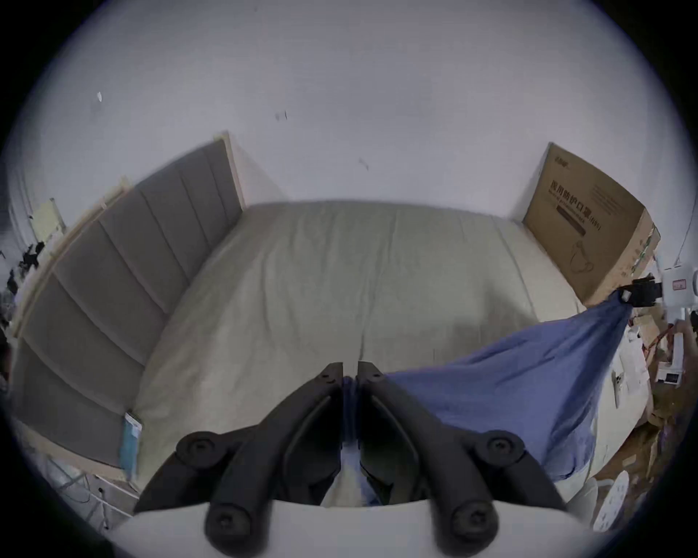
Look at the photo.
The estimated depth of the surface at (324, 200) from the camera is 89.7 cm.
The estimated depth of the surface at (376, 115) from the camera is 62.8 cm.
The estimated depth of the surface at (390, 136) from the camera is 68.6 cm.
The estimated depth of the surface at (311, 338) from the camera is 43.4 cm.
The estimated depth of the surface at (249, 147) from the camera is 71.7 cm.
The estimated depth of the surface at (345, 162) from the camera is 78.1 cm.
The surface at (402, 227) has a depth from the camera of 74.1 cm.
